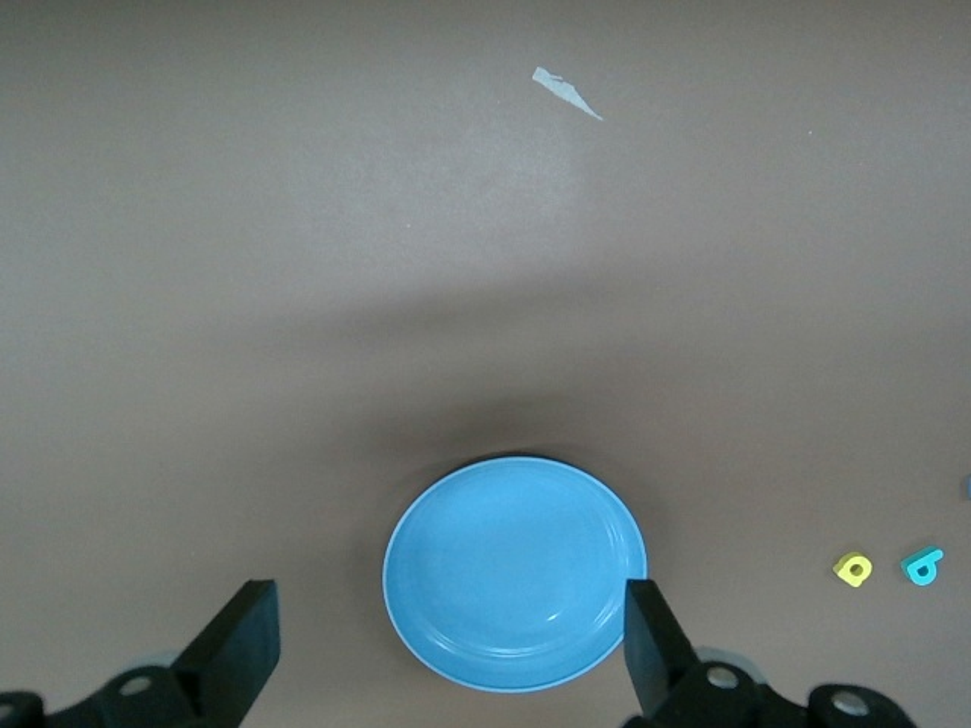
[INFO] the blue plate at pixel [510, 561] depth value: 0.456 m
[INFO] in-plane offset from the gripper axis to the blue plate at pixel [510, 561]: 0.026 m to the right and 0.111 m down
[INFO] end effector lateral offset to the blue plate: 0.026 m to the right
